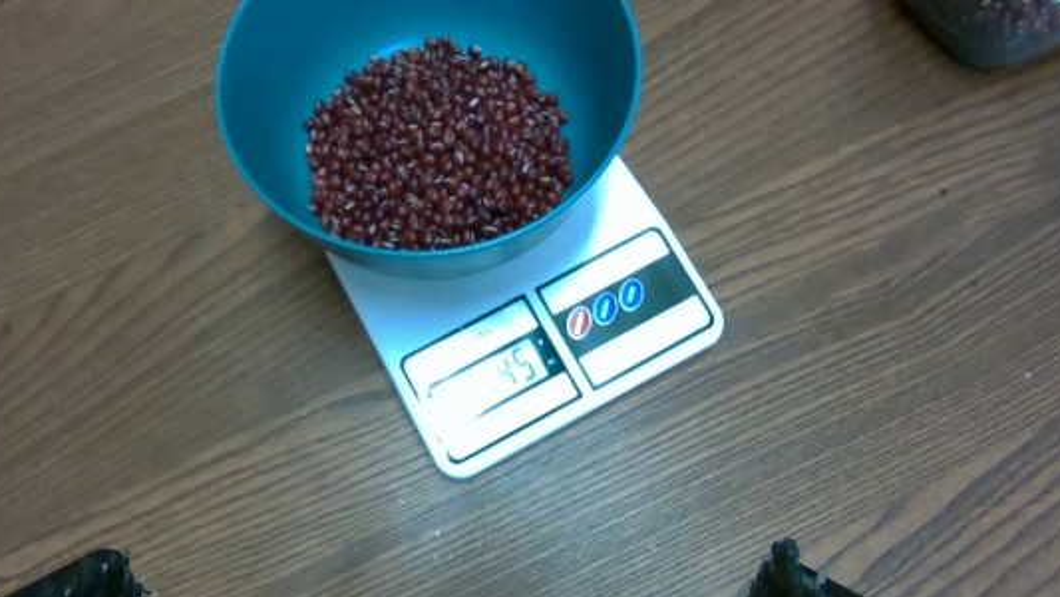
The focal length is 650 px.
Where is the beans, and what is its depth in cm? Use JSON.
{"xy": [440, 140], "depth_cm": 29.4}
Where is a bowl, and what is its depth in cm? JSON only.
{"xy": [261, 100], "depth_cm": 28.0}
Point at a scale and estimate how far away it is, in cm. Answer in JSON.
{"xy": [609, 321], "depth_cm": 30.5}
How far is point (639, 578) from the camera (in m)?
0.288
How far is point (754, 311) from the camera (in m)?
0.319
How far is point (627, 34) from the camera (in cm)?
25.4
